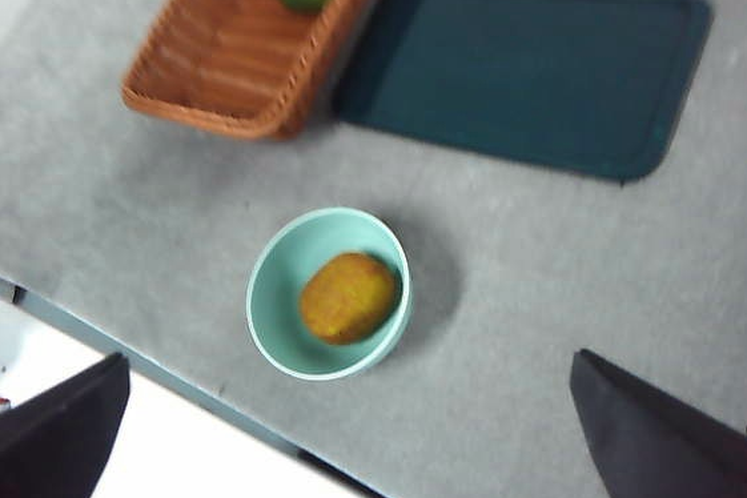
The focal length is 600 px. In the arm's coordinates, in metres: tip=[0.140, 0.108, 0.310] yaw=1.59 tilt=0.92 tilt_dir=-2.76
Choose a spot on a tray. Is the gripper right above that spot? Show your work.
Tray: at (526, 68)
Where the gripper would land: (552, 479)
Gap right in the picture ≈ 0.024 m, after correcting for the viewing angle (in raw pixels, the point is left of the landing spot)
Gap up in the picture ≈ 0.294 m
Picture right, in the arm's axes = (cos(yaw), sin(yaw)) = (cos(1.59), sin(1.59)) = (-0.019, 1.000)
Picture up, in the arm's axes = (-sin(yaw), cos(yaw)) = (-1.000, -0.019)
Move = gap right × picture right + gap up × picture up = 0.024 × (-0.019, 1.000) + 0.294 × (-1.000, -0.019) = (-0.294, 0.018) m
New position = tip + move = (0.140, 0.108) + (-0.294, 0.018) = (-0.154, 0.126) m
Length of the move = √((-0.294)² + 0.018²) = 0.295 m
Lined up (within 0.02 m)? 0.295 ≥ 0.02, so no
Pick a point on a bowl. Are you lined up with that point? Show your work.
Bowl: at (280, 294)
Where the gripper would land: (552, 479)
Gap right in the picture ≈ -0.172 m
Gap up in the picture ≈ 0.127 m
Picture right, in the arm's axes = (cos(yaw), sin(yaw)) = (cos(1.59), sin(1.59)) = (-0.019, 1.000)
Picture up, in the arm's axes = (-sin(yaw), cos(yaw)) = (-1.000, -0.019)
Move = gap right × picture right + gap up × picture up = -0.172 × (-0.019, 1.000) + 0.127 × (-1.000, -0.019) = (-0.124, -0.174) m
New position = tip + move = (0.140, 0.108) + (-0.124, -0.174) = (0.016, -0.066) m
Length of the move = √((-0.124)² + (-0.174)²) = 0.214 m
Lined up (within 0.02 m)? 0.214 ≥ 0.02, so no
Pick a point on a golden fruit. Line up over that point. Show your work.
Golden fruit: at (349, 297)
Where the gripper would land: (552, 479)
Gap right in the picture ≈ -0.112 m
Gap up in the picture ≈ 0.114 m
Picture right, in the arm's axes = (cos(yaw), sin(yaw)) = (cos(1.59), sin(1.59)) = (-0.019, 1.000)
Picture up, in the arm's axes = (-sin(yaw), cos(yaw)) = (-1.000, -0.019)
Move = gap right × picture right + gap up × picture up = -0.112 × (-0.019, 1.000) + 0.114 × (-1.000, -0.019) = (-0.112, -0.114) m
New position = tip + move = (0.140, 0.108) + (-0.112, -0.114) = (0.028, -0.006) m
Length of the move = √((-0.112)² + (-0.114)²) = 0.160 m
Lined up before the move (within 0.02 m)? 0.160 ≥ 0.02, so no
